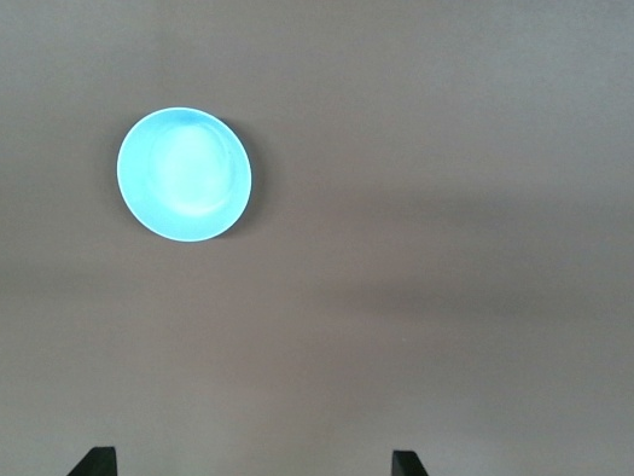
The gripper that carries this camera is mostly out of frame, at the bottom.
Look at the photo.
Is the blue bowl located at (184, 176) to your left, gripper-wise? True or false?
True
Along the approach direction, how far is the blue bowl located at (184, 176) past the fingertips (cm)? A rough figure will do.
32 centimeters
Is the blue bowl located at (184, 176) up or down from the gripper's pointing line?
Up
